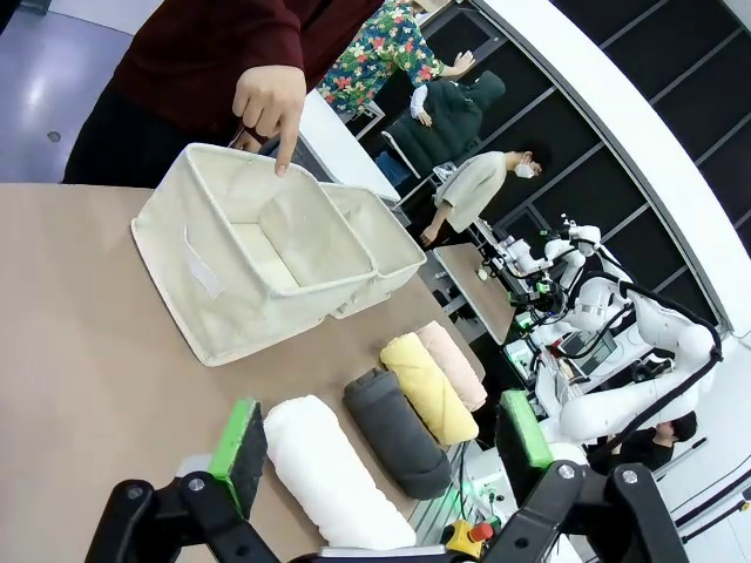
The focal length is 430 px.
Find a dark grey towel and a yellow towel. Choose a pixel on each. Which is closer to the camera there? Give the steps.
Dark grey towel: pixel (394, 433), depth ≈ 56.0 cm
Yellow towel: pixel (405, 357), depth ≈ 73.4 cm
Comparison: 56.0 < 73.4
Answer: dark grey towel
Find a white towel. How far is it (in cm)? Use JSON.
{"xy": [313, 458], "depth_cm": 40.5}
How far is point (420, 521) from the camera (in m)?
0.785
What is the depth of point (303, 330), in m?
0.630
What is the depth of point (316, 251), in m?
0.681
